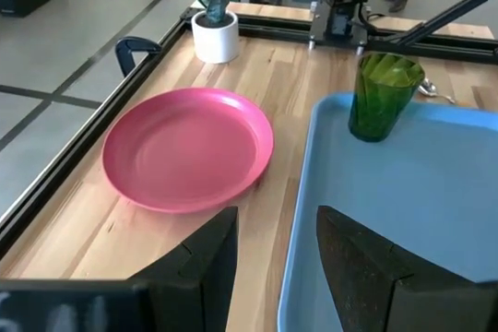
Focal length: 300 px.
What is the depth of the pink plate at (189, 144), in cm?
43.0
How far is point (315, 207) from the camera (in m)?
0.405
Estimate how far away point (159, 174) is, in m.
0.438
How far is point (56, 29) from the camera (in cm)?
255.0
